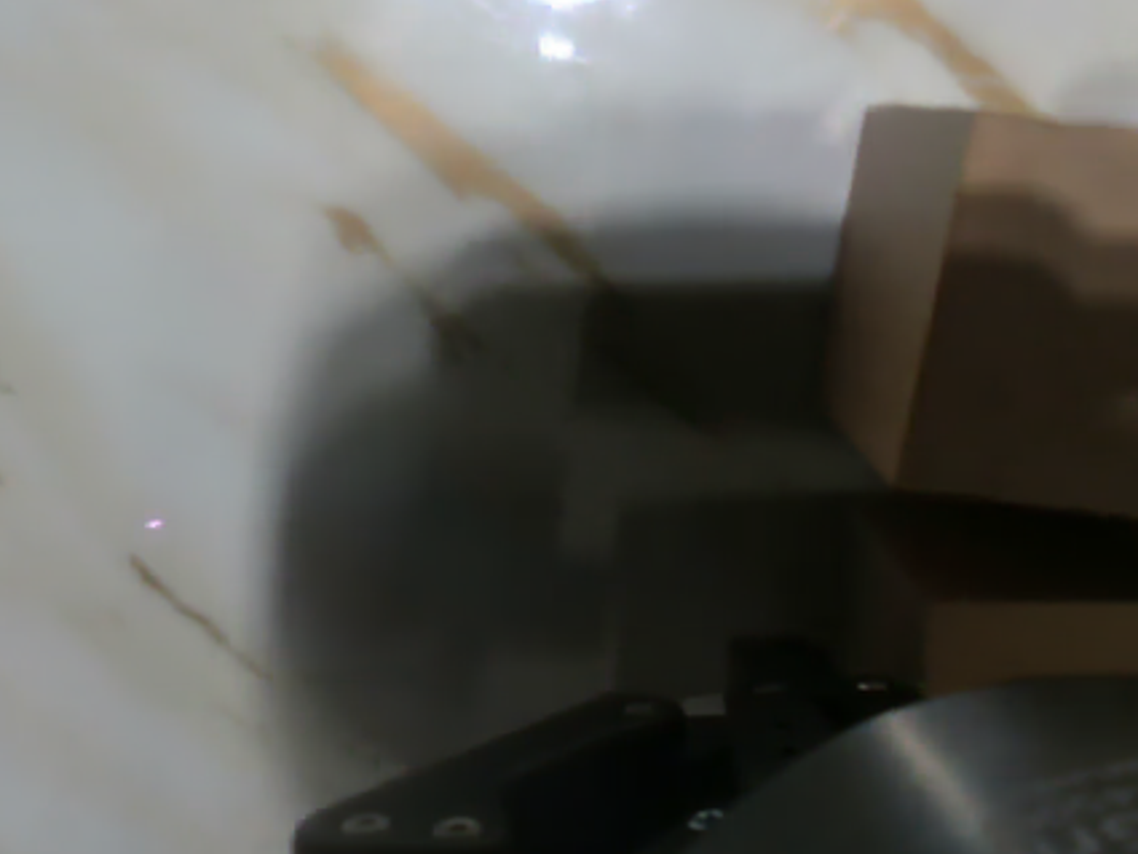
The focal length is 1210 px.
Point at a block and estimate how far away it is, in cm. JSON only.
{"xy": [1091, 269], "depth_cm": 17.6}
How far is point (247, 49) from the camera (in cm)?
22.5
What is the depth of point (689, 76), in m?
0.227
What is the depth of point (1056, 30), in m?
0.226
